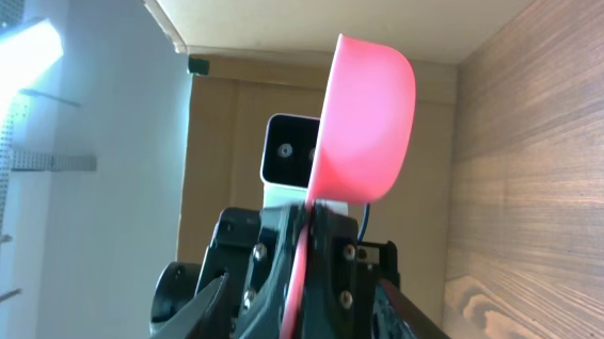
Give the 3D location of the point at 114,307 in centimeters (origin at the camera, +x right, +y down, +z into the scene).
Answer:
(-125.4, 92.6, 230.6)

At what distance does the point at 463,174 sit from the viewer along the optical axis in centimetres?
86.6

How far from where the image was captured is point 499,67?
2.417 feet

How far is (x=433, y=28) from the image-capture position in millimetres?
765

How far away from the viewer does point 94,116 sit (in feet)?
7.666

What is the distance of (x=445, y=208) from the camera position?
0.930m

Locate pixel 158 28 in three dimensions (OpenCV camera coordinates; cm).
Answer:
(-97.6, -96.3, 234.0)

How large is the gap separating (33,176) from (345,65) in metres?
2.708

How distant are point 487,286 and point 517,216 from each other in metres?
0.174

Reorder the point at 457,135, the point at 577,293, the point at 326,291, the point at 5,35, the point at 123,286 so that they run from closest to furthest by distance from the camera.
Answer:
the point at 326,291 → the point at 577,293 → the point at 457,135 → the point at 5,35 → the point at 123,286

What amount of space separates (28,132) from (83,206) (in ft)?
1.847

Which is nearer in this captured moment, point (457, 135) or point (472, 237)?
point (472, 237)

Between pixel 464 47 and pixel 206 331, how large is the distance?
3.068 ft

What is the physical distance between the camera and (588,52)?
499 millimetres

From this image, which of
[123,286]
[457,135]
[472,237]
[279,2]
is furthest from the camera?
[123,286]

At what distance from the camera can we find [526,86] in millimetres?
638

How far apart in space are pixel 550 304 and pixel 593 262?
111mm

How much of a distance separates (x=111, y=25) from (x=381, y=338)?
9.246ft

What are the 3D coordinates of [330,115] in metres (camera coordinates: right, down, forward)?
(0.010, -0.019, 0.120)

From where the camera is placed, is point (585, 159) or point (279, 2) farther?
point (279, 2)

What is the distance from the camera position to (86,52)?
2347mm

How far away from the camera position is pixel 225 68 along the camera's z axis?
99.1 centimetres
